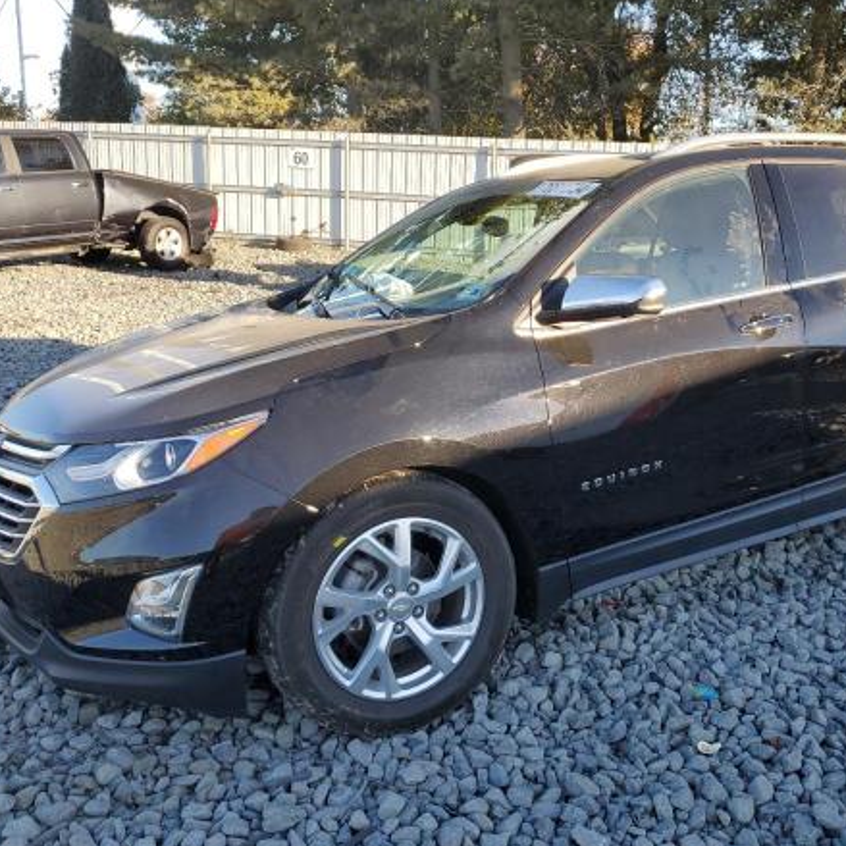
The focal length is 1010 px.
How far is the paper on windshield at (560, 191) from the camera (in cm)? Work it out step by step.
Edge pixels: (531, 190), (596, 189)
Physical span ≈ 24.5 cm
Span in pixels = √((596 − 531)² + (190 − 189)²) = 65 px
Distance = focal length × physical span ÷ span in pixels = 1010 × 24.5 ÷ 65 = 380.7 cm
